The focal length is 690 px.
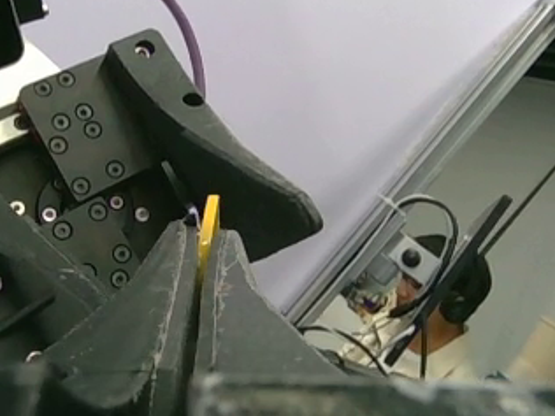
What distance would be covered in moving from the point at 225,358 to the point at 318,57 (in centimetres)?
75.6

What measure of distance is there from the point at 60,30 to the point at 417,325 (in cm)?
49.2

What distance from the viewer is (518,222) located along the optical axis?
3902mm

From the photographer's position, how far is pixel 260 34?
78.8 cm

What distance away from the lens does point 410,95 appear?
0.842 meters

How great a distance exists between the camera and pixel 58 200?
0.262m

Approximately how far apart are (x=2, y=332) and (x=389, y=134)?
677mm

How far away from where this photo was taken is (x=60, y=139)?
0.846 feet

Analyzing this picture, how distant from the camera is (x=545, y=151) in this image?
4.096 m

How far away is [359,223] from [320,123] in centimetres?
13.1

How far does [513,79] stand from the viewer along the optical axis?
0.830m

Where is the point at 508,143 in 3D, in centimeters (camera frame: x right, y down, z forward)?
(145.2, -41.7, 444.8)

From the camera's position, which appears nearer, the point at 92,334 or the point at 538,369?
the point at 92,334

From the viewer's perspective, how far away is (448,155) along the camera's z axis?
2.760 ft

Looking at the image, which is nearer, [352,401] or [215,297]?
[352,401]

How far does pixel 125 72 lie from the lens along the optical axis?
10.27 inches

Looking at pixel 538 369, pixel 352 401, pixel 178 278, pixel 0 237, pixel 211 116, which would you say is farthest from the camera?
pixel 538 369

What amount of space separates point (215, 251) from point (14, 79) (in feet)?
0.619

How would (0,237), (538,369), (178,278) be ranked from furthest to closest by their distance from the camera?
1. (538,369)
2. (0,237)
3. (178,278)

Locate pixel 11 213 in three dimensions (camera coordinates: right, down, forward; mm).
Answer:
(-83, 2, 211)

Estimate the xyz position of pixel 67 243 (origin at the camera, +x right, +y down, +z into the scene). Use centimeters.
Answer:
(-7.8, 1.3, 25.3)

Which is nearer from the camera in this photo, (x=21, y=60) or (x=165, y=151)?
(x=165, y=151)
